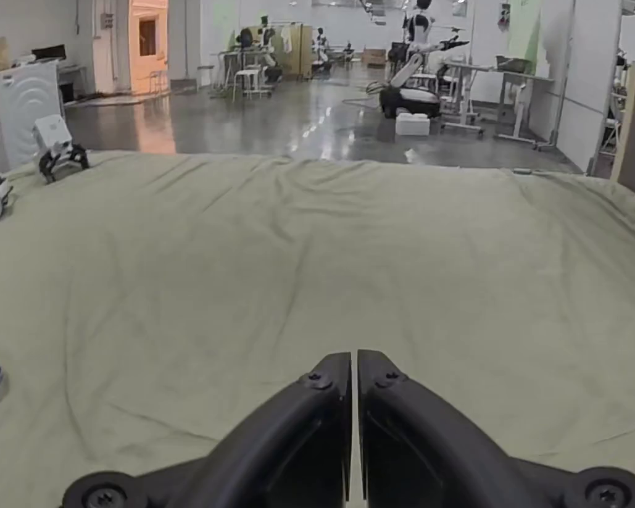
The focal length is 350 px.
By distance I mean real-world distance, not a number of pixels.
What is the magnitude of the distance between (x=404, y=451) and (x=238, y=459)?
0.123ft

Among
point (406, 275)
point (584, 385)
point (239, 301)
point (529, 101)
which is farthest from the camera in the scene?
point (529, 101)

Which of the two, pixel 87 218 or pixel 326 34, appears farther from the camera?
pixel 326 34

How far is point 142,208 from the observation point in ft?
2.148

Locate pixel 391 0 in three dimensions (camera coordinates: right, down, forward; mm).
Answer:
(1272, -4666, 5223)

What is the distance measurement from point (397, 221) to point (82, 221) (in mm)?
614

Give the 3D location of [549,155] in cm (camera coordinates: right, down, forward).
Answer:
(217.0, -87.7, 270.5)

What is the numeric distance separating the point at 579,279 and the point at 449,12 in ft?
21.837

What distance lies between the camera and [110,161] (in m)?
0.938

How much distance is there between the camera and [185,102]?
511.1 centimetres

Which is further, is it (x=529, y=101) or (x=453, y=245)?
(x=529, y=101)

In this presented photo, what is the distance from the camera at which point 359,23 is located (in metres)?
5.442

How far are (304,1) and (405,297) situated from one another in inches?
279.97

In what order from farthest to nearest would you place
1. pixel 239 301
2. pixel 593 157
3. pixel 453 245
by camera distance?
pixel 593 157 → pixel 453 245 → pixel 239 301

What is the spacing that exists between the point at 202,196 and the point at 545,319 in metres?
0.652

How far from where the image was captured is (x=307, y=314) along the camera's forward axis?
41.6 cm

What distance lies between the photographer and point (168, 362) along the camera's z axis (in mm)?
345

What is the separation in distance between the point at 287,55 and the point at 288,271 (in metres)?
6.456

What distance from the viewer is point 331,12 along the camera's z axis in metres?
5.502

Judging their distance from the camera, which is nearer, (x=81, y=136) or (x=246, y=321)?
(x=246, y=321)

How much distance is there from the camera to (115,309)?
407 mm

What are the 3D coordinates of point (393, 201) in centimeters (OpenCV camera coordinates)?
(15.1, -10.4, 68.4)

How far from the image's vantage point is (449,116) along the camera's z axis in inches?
142.23
